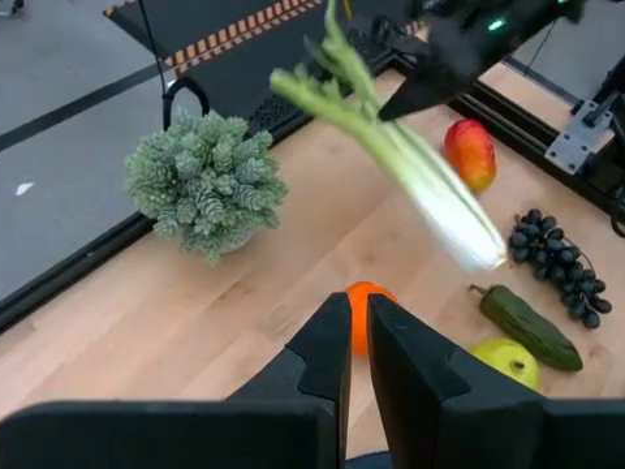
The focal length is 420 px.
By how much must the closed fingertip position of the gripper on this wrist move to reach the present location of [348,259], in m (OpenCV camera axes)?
(0.031, 0.010, 0.391)

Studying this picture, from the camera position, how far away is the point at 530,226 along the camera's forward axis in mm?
527

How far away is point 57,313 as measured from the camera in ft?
1.373

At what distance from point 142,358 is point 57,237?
46.73 inches

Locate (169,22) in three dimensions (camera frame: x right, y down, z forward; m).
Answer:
(-0.682, -1.013, 2.023)

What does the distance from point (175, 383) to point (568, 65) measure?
2.907 metres

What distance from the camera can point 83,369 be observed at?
0.395m

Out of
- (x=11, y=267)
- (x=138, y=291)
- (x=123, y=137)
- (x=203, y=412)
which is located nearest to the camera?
(x=203, y=412)

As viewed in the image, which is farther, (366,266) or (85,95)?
(85,95)

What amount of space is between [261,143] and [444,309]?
27.6 cm

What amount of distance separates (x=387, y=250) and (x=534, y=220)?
195mm

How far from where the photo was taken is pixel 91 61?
1.821 m

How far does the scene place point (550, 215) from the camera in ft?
1.918

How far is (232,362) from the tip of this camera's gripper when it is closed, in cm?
34.0

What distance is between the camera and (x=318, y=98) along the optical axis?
452 mm

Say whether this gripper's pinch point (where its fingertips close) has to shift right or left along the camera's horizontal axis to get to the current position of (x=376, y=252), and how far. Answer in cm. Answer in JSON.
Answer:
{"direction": "right", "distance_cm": 6.7}

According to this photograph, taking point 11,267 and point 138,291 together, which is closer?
point 138,291

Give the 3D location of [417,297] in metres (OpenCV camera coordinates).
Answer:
(0.121, 0.073, 0.487)

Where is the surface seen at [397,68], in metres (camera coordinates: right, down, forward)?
(0.142, -0.277, 0.703)

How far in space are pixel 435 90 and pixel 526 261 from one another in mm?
266

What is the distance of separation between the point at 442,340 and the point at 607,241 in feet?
2.075

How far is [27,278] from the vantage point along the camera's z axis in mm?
1297

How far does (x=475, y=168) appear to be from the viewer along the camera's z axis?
0.547m

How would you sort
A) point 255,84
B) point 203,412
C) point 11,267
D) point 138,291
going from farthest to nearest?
point 255,84, point 11,267, point 138,291, point 203,412

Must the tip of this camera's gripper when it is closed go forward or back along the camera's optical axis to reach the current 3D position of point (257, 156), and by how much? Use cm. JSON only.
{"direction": "forward", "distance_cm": 29.2}

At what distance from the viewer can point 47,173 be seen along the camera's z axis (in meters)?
1.501

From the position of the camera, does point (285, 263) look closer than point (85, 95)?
Yes
